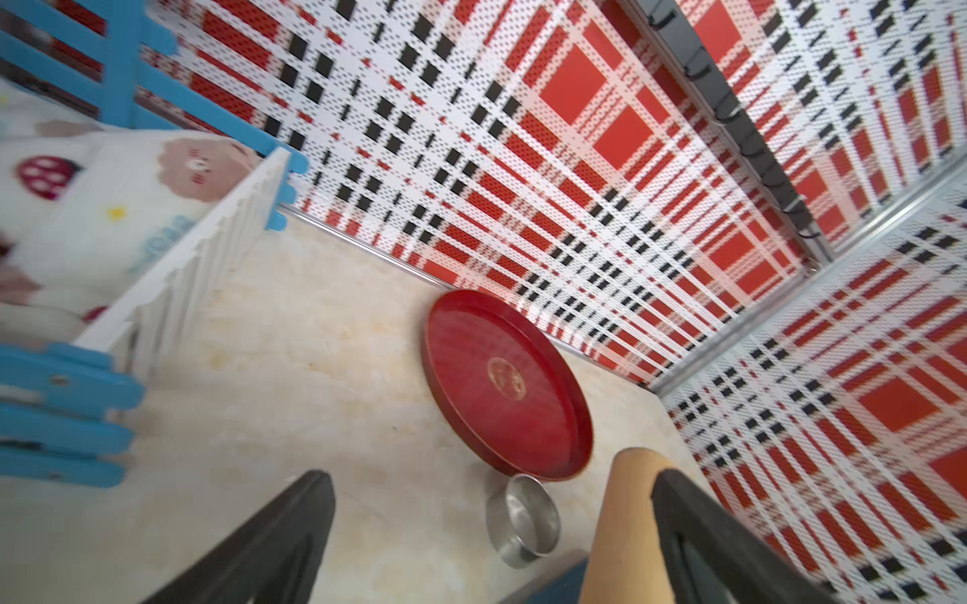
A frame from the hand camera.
Is the gripper to the left of the red round tray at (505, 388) in the image? Answer yes or no. Answer: yes
Along the line the hand is pointing, how far ahead of the fingertips does the red round tray lie, in centimeters? Answer: 31.9 cm
